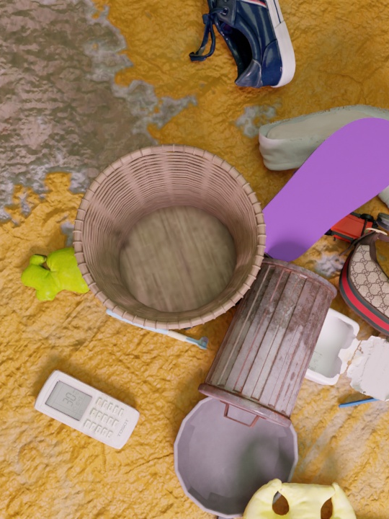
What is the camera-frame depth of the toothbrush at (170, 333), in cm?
95.9
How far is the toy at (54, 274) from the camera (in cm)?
93.1
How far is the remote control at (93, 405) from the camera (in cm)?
91.9
